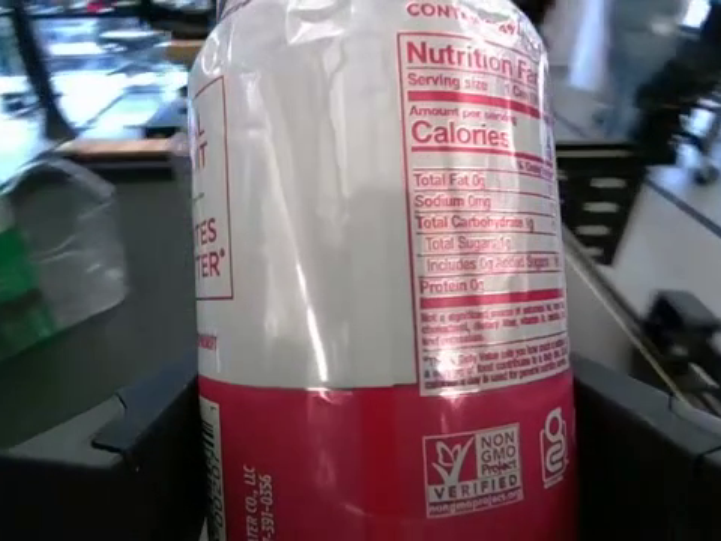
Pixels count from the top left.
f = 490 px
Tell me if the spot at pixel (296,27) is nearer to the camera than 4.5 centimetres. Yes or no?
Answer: No
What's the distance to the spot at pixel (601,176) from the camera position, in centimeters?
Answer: 77.9 centimetres from the camera.
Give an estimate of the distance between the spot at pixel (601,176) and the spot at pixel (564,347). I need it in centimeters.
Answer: 79.3 centimetres
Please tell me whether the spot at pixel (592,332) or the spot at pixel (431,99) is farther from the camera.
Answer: My answer is the spot at pixel (592,332).
